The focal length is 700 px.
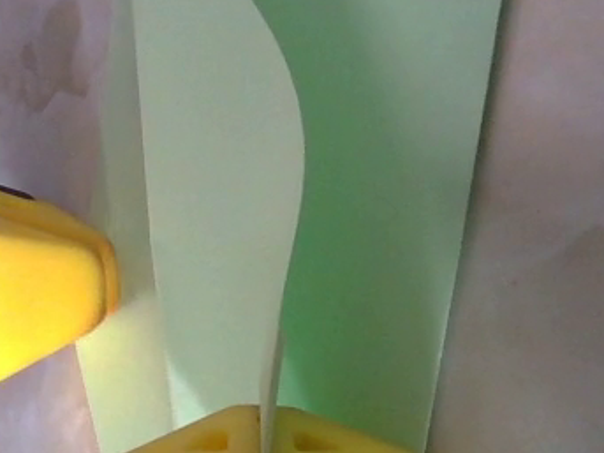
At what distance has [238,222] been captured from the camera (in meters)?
0.113

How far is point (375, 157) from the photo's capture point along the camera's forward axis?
0.295 feet

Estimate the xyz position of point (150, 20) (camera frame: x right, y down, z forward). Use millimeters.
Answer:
(-30, -41, 133)

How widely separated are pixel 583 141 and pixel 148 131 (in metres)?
0.087

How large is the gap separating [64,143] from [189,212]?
2.39 inches

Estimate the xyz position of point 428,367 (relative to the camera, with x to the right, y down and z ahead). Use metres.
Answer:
(0.015, 0.017, 0.086)

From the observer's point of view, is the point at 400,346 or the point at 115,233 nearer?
the point at 400,346

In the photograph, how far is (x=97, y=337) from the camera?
0.149 m

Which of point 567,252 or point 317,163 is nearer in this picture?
point 567,252

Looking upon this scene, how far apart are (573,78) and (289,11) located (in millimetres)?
45

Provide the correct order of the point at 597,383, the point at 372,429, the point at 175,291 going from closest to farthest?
the point at 597,383 < the point at 372,429 < the point at 175,291

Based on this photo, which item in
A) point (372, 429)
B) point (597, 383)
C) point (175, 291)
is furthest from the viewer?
point (175, 291)

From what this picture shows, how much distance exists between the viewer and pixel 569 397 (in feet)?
0.242

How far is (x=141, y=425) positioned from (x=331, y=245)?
0.066 m

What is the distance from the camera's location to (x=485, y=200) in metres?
0.081

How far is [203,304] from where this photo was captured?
121 mm

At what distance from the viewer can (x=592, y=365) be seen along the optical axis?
0.072m

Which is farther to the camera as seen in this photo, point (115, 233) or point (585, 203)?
point (115, 233)

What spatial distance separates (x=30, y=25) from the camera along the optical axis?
0.183 meters

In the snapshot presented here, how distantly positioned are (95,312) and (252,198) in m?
0.042

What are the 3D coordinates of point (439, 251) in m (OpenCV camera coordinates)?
(0.016, 0.003, 0.084)

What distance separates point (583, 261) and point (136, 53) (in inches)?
3.87

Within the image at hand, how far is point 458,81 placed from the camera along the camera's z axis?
0.082m
